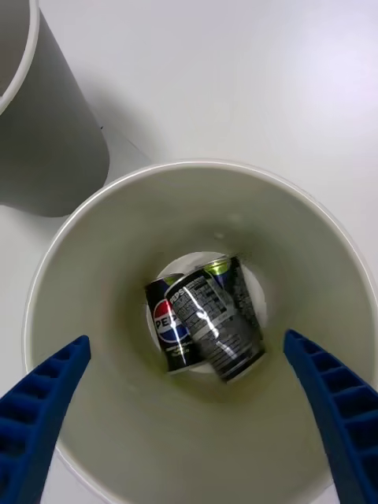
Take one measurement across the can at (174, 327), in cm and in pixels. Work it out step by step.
Physical span ≈ 10.0 cm
Edge pixels: (162, 277), (184, 369)
Span in pixels = sqrt((184 - 162)^2 + (369 - 277)^2) = 95 px
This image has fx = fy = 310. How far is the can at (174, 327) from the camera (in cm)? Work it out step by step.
Distance = focal length * physical span / span in pixels = 310 * 10.0 / 95 = 32.6 cm
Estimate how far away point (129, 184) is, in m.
0.193
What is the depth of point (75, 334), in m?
0.226
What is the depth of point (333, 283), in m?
0.209
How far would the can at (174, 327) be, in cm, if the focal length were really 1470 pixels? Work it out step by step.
Distance = focal length * physical span / span in pixels = 1470 * 10.0 / 95 = 154.7 cm
